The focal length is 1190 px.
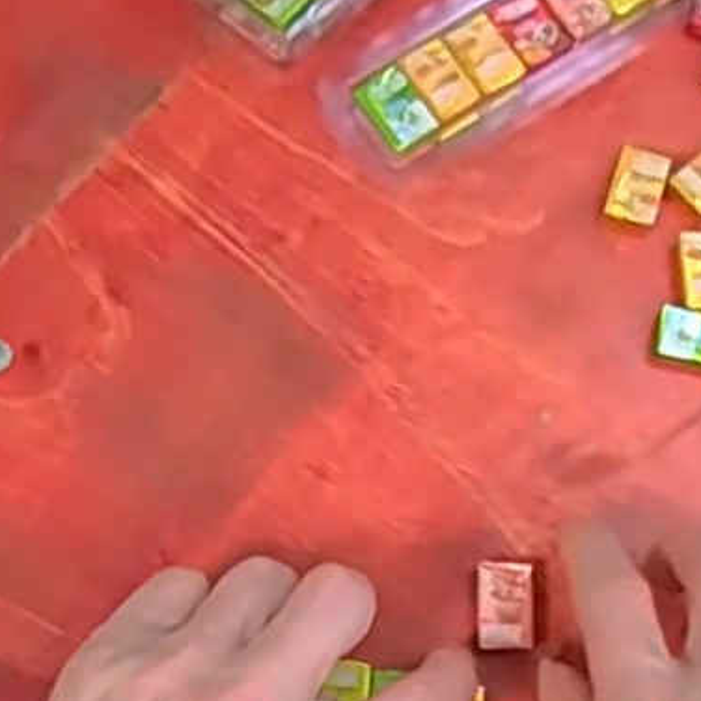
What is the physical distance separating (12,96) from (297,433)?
15.1 cm

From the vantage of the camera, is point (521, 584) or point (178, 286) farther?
point (178, 286)

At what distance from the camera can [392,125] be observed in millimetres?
385

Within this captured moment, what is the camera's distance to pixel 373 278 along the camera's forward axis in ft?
1.276

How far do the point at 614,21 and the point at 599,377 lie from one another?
0.117 metres

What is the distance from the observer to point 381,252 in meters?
0.391

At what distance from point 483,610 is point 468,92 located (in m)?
0.165

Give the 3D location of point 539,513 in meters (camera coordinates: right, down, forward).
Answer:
(0.058, 0.050, 0.362)

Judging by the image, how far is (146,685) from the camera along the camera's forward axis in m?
0.290

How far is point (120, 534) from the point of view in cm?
36.1

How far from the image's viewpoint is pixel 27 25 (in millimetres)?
421

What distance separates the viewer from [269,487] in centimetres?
36.5

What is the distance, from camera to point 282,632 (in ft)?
0.980

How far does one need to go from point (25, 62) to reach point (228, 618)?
0.212 meters

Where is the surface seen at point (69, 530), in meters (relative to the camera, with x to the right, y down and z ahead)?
(-0.085, 0.055, 0.362)

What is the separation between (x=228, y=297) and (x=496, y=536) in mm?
114

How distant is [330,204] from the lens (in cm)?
39.6

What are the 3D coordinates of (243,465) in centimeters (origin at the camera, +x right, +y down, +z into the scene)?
(-3.3, 3.6, 36.7)

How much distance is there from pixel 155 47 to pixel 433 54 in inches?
3.70

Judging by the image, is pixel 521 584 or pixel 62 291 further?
pixel 62 291
